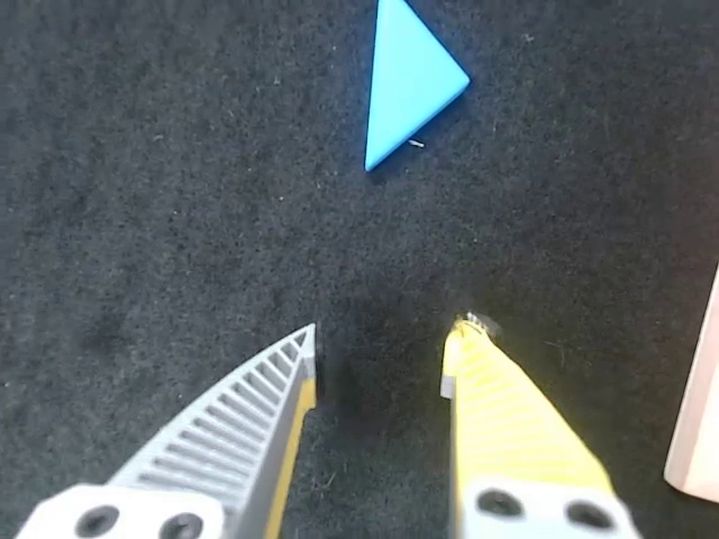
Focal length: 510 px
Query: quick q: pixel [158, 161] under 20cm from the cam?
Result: yep
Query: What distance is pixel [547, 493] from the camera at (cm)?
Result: 7.3cm
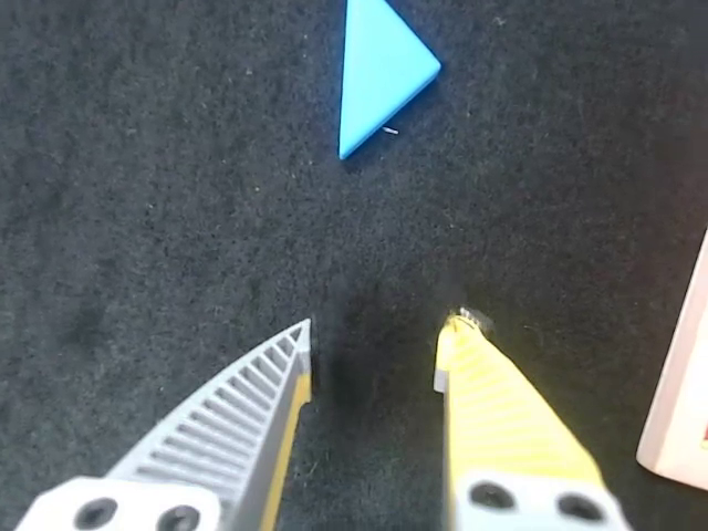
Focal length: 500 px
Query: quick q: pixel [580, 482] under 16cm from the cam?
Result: yep
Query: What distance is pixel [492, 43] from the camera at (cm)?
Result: 13.6cm
